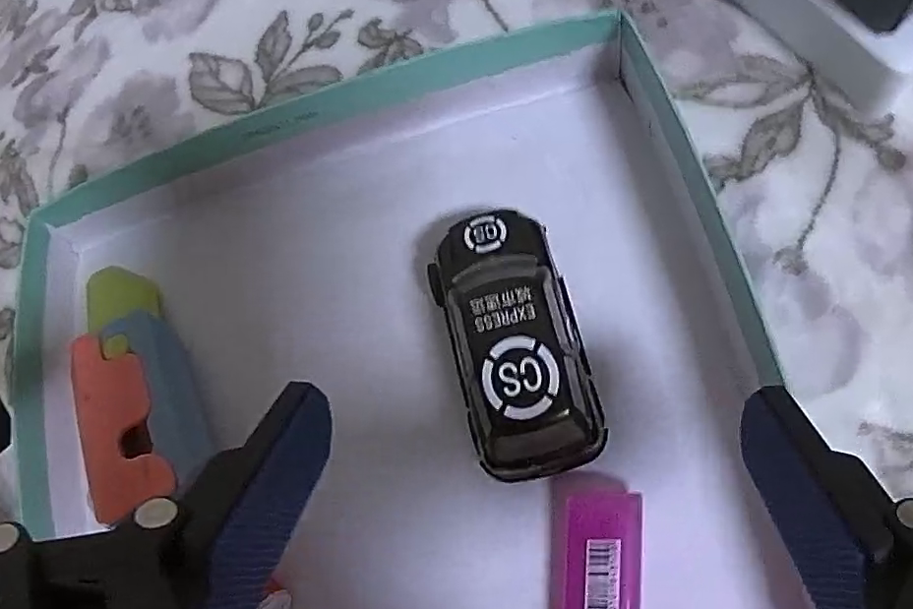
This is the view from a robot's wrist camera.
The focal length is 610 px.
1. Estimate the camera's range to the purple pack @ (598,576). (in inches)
around 5.1 in
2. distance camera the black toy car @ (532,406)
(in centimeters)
around 13.2 cm
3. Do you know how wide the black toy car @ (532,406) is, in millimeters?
around 30 mm
